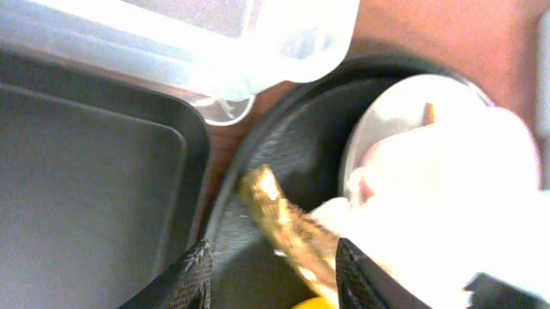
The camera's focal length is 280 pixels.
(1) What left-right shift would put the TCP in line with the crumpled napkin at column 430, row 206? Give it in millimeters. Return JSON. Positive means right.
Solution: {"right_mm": 98}
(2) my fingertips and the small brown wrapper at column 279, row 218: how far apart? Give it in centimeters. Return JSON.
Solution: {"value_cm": 6}
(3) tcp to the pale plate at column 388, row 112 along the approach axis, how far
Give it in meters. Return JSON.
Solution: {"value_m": 0.16}
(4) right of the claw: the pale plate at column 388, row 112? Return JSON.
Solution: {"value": true}
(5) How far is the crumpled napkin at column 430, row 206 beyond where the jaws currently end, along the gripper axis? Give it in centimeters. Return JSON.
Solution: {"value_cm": 7}
